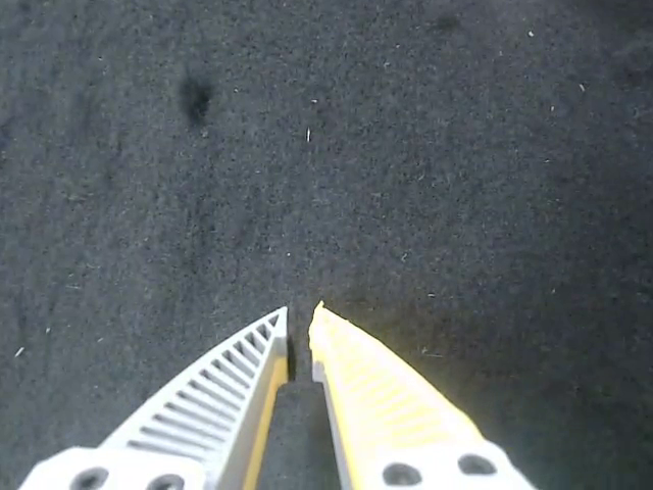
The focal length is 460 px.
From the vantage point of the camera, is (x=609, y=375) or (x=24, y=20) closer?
(x=609, y=375)

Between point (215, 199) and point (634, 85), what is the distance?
0.147m

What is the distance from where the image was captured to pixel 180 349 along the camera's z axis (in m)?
0.153

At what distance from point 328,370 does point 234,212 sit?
75 millimetres

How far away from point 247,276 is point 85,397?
2.61 inches

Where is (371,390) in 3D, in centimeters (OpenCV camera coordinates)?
(1.2, 3.2, 9.8)

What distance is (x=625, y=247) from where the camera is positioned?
0.143 m

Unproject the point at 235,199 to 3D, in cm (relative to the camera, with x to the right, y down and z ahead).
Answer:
(-2.9, -1.4, 16.4)

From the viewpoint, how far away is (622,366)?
135 millimetres

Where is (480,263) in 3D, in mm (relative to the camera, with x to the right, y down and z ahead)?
(52, 8, 147)

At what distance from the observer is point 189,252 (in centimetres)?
16.1

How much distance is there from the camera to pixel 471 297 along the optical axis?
0.145m

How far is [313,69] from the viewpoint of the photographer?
0.173 metres

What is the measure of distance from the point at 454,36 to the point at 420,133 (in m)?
0.040

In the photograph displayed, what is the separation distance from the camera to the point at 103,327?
0.522 ft

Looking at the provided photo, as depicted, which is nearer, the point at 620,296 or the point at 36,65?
the point at 620,296

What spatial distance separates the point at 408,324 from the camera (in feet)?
0.477

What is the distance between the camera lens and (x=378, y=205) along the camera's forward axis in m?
0.156

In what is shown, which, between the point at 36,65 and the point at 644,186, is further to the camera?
the point at 36,65

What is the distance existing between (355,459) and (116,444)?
41mm

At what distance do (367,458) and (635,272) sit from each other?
0.111 m
